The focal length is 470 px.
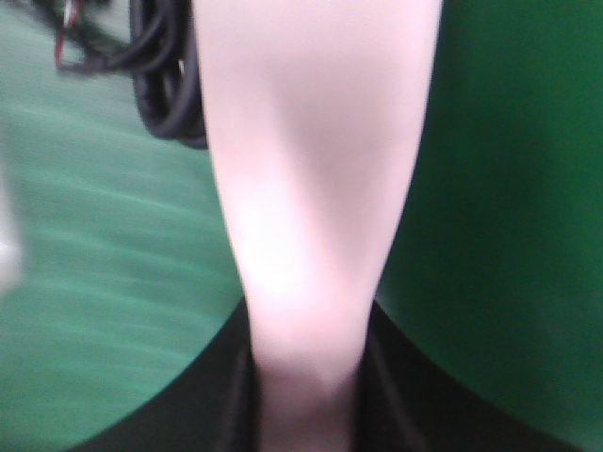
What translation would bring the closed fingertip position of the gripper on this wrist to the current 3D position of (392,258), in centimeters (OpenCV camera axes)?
(3.2, -1.3, 4.8)

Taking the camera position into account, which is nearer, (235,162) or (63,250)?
(235,162)

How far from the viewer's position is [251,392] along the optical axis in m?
0.097

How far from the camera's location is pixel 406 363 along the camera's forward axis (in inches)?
3.38

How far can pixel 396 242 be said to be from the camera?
0.165 metres

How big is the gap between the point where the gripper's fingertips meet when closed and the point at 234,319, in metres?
0.022

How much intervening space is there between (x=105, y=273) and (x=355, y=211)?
0.118 meters

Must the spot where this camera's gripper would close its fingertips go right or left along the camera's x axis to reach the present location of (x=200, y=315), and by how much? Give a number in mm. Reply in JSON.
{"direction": "left", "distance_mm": 40}

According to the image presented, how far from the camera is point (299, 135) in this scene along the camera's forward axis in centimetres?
8.2

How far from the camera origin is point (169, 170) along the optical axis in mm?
154

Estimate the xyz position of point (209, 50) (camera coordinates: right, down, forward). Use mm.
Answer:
(-17, -29, 83)

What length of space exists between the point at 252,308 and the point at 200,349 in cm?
9.9

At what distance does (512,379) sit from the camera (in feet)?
0.627

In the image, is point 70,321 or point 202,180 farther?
point 70,321

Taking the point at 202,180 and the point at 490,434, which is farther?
the point at 202,180

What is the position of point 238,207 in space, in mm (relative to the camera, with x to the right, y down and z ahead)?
(-13, -1, 91)

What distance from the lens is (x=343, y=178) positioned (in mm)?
85

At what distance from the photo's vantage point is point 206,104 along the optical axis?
0.289 feet

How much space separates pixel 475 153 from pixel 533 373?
10.0 centimetres

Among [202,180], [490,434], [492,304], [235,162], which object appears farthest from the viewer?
[492,304]

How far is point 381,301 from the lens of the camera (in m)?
0.175

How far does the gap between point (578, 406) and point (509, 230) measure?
9.4cm

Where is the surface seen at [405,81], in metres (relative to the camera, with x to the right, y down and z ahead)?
(0.018, -0.023, 0.082)

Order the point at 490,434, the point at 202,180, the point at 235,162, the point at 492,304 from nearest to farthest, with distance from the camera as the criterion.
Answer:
the point at 490,434 < the point at 235,162 < the point at 202,180 < the point at 492,304

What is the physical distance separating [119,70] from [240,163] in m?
0.070

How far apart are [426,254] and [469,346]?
46 mm

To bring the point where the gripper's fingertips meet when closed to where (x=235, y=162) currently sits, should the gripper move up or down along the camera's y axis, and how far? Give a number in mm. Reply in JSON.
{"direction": "up", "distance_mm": 39}
